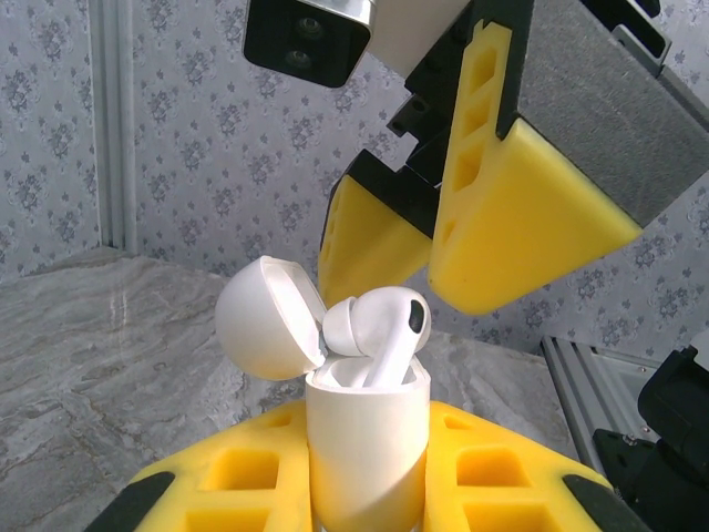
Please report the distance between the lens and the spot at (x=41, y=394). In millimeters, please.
388 millimeters
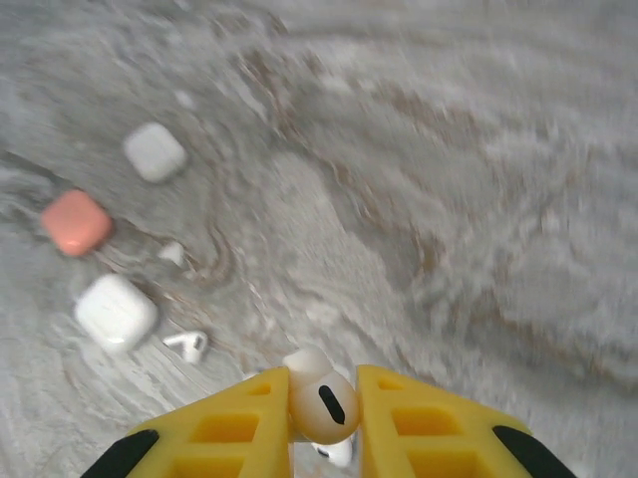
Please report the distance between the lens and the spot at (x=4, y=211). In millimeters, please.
363 millimeters
